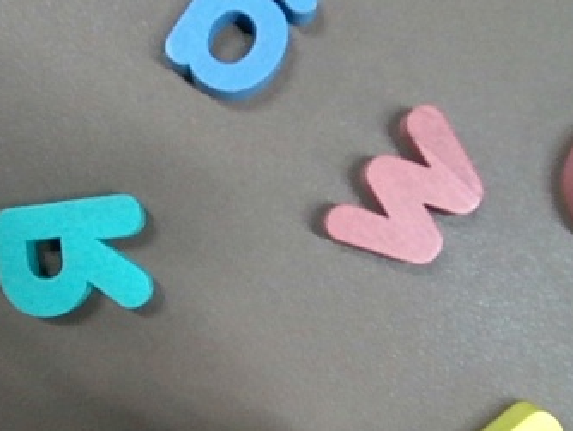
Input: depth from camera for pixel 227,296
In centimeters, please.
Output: 15.4 centimeters
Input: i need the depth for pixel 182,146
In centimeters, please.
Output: 15.4 centimeters
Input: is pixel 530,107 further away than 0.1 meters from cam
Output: yes
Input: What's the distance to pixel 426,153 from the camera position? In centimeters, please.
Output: 15.0 centimeters
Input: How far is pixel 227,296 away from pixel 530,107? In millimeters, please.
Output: 82 millimeters
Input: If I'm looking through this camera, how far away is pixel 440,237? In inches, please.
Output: 5.9 inches
